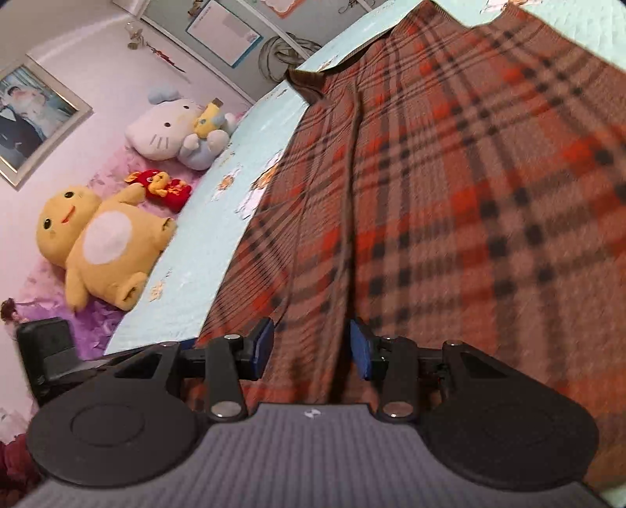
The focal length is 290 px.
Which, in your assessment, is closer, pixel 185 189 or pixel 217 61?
pixel 185 189

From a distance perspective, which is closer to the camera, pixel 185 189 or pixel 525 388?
pixel 525 388

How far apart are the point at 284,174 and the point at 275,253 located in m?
0.17

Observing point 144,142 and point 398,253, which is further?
point 144,142

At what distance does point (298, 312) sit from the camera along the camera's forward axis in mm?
201

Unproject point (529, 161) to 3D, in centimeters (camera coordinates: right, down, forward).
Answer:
(12.6, -5.6, 13.2)

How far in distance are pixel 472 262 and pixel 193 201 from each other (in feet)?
3.75

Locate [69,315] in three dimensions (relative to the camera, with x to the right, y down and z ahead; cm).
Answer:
(-92.8, 22.4, 79.0)

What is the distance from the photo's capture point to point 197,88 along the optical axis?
2.00 metres

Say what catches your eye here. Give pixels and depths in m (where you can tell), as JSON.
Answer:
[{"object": "white cat plush", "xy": [164, 132], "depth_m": 1.259}, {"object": "pale mint bedspread", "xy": [204, 257]}, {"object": "small red plush", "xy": [164, 187], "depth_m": 1.255}, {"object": "blue-bordered poster", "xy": [222, 31], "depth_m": 1.834}, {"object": "framed photograph", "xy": [27, 117]}, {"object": "yellow plush toy", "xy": [102, 242], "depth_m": 0.853}]

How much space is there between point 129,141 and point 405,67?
1.47 meters

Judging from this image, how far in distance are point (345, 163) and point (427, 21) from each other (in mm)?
371

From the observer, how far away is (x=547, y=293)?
9.6 centimetres

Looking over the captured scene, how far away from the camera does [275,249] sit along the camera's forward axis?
288mm

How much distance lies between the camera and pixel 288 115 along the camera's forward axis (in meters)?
0.69

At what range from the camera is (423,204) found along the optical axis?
179 millimetres

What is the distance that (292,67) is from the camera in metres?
2.09

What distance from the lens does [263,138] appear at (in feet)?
2.45
